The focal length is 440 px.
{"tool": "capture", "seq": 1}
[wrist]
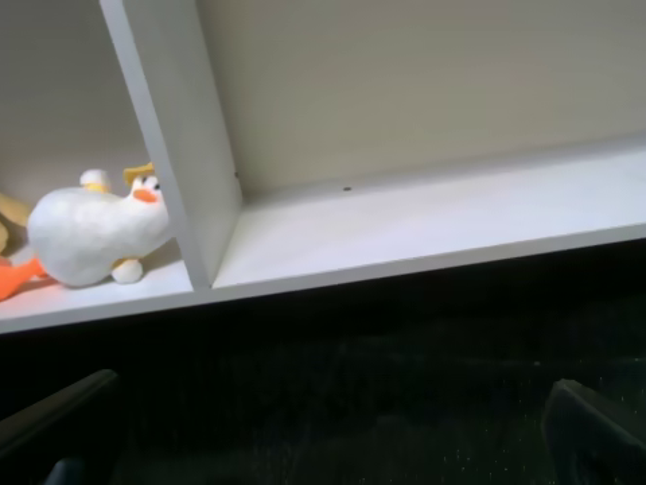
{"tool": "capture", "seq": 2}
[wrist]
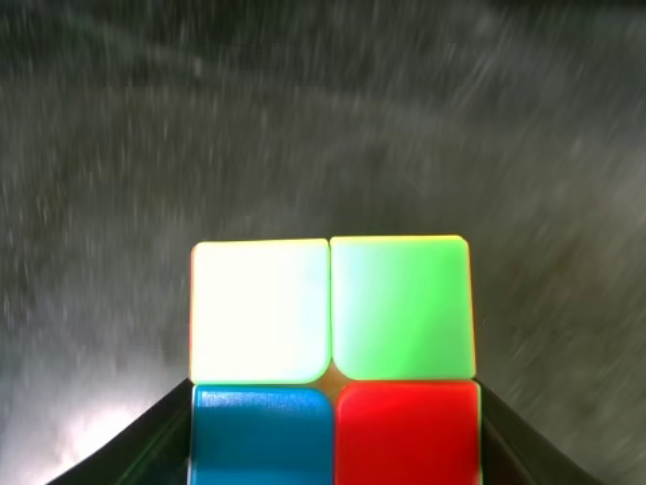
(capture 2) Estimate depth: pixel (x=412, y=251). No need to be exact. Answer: 8 cm
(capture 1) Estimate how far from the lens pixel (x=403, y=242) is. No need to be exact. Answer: 34 cm
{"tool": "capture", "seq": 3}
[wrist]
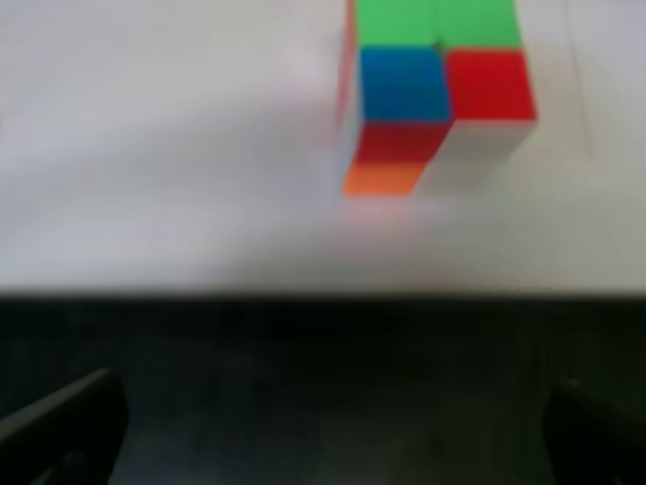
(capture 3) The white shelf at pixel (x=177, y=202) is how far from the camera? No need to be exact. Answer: 17 cm
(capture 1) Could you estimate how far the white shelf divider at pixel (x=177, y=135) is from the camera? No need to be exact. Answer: 30 cm
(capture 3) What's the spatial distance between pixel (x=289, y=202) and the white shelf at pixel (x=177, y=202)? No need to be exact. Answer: 4 cm
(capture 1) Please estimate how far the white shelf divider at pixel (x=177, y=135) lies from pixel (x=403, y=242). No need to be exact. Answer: 18 cm
